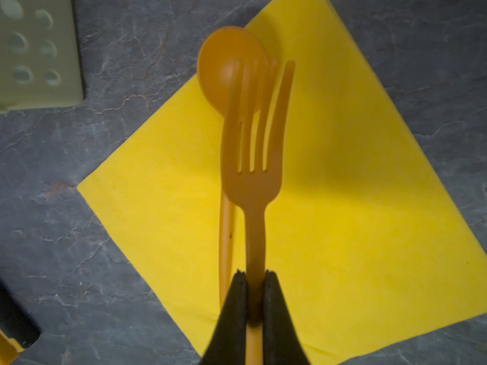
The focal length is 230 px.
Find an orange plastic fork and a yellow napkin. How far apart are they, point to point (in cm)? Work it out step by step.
Orange plastic fork: at (250, 184), depth: about 8.7 cm
Yellow napkin: at (379, 261), depth: about 13.7 cm
Offset in the image plane: about 9.1 cm
Depth offset = 13.7 - 8.7 = 5.0 cm
Total distance = sqrt(offset in the image plane^2 + depth offset^2) = sqrt(9.1^2 + 5.0^2) = 10.4 cm
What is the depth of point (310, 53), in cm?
12.3
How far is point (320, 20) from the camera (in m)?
0.119
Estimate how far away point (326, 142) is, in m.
0.130
